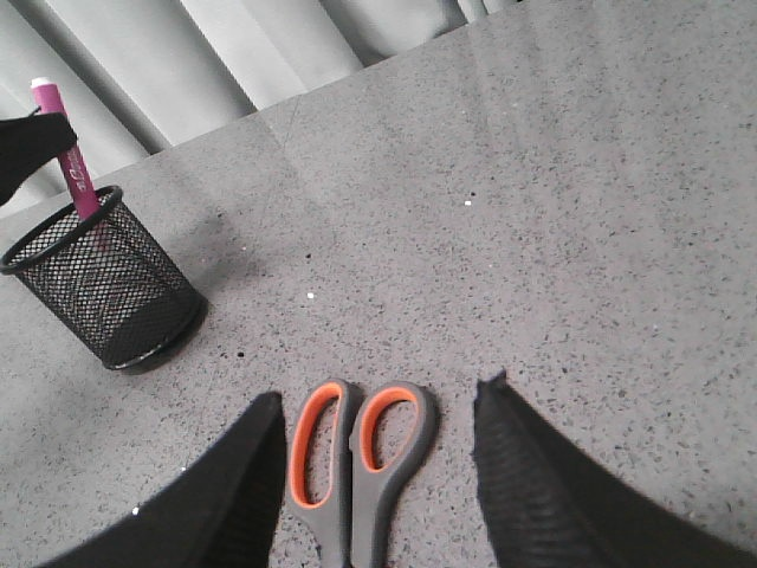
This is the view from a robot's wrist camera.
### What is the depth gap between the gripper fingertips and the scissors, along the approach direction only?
104 mm.

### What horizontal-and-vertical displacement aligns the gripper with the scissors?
13 mm to the left; 122 mm down.

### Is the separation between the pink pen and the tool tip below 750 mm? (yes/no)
Yes.

